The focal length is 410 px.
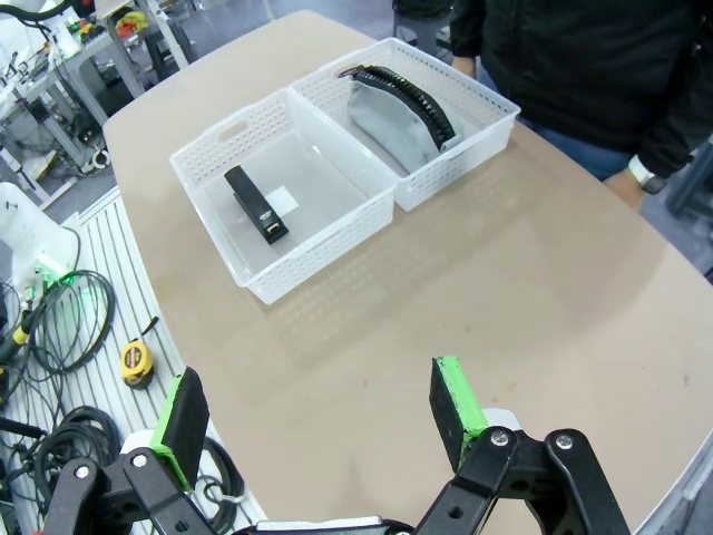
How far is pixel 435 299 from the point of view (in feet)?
1.569

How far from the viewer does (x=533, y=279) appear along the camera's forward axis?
0.448 m

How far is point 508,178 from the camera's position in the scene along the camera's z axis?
20.84 inches

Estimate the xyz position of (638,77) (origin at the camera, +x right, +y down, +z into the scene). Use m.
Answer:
(0.366, -0.256, 0.376)

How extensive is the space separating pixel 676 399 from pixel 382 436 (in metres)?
0.323

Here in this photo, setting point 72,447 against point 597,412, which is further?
point 72,447

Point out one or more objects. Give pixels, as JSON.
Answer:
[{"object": "grey pouch", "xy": [391, 119]}]

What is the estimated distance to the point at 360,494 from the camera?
388 millimetres

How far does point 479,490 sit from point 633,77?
0.541 m

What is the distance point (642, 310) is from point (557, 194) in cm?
19.2

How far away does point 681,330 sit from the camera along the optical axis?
1.124 feet

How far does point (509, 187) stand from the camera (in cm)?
52.1

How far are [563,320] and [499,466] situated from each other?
14.88 inches

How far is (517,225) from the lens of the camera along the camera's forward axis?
1.612 feet

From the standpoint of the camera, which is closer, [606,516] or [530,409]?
[606,516]

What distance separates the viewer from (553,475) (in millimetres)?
86

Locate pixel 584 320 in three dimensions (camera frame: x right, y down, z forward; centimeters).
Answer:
(25.7, 4.5, 39.5)
